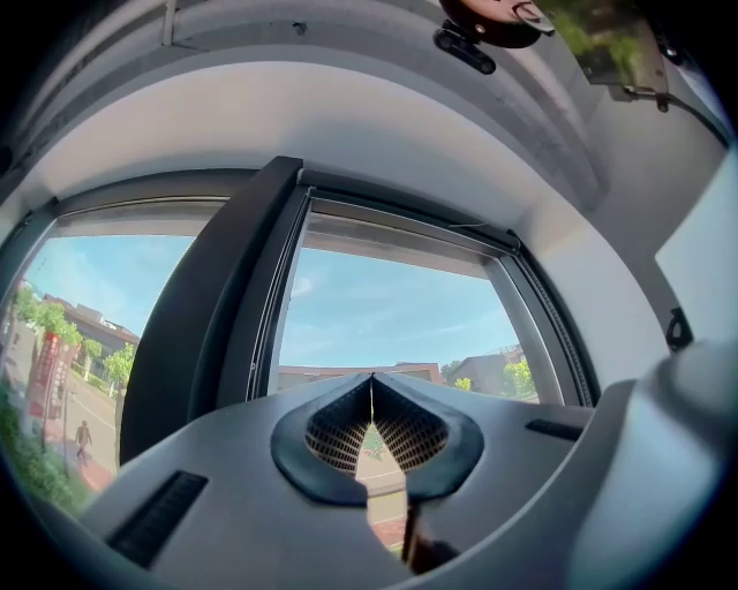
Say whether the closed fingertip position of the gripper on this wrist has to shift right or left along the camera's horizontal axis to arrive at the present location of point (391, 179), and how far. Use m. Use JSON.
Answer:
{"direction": "right", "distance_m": 0.063}

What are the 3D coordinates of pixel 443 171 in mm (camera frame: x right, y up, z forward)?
(233, 375, 448)

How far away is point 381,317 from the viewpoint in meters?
0.482

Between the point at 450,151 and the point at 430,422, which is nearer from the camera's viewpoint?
the point at 430,422

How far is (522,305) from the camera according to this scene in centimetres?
52.7

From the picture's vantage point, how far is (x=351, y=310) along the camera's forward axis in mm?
466

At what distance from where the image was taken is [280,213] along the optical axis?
0.267 m

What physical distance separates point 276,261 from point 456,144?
0.560m

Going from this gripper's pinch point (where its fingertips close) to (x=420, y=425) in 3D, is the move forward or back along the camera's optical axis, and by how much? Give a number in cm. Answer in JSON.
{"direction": "back", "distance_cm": 4.4}

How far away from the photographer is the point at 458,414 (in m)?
0.056

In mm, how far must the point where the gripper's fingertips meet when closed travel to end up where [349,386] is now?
30

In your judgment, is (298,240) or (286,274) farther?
(298,240)

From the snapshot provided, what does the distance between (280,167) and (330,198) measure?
137mm

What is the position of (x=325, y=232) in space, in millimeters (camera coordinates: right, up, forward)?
(-125, 179, 494)

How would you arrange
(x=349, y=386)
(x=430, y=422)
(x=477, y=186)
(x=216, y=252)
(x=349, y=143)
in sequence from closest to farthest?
(x=430, y=422)
(x=349, y=386)
(x=216, y=252)
(x=349, y=143)
(x=477, y=186)

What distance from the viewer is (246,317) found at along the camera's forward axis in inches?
6.20

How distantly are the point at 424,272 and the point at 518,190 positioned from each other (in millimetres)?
509

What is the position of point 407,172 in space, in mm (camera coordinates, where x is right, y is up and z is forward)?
(118, 358, 451)

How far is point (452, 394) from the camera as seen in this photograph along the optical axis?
7.1cm

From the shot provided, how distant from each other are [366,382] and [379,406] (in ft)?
0.061

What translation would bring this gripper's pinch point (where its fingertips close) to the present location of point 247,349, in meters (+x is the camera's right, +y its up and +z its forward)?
(-0.122, -0.001, 0.031)

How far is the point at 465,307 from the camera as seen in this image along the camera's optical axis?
1.933ft

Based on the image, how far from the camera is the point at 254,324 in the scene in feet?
0.514

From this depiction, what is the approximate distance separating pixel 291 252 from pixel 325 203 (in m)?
0.228

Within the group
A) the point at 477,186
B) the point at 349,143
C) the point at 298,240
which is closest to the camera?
the point at 298,240

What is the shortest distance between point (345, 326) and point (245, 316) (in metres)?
0.300

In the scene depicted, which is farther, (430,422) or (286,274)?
(286,274)
